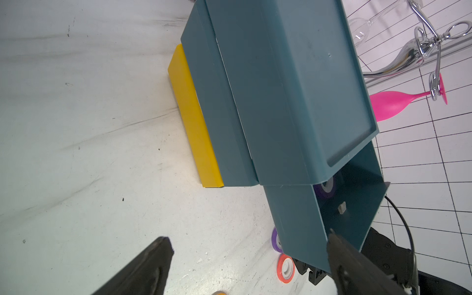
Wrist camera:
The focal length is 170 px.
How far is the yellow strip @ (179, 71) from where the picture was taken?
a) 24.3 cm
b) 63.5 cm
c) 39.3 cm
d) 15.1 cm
a)

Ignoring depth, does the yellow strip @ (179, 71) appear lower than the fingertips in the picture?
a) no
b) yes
a)

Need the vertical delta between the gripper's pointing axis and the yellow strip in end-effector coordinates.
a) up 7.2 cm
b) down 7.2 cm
a)

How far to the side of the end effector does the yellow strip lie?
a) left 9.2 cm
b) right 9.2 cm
a)

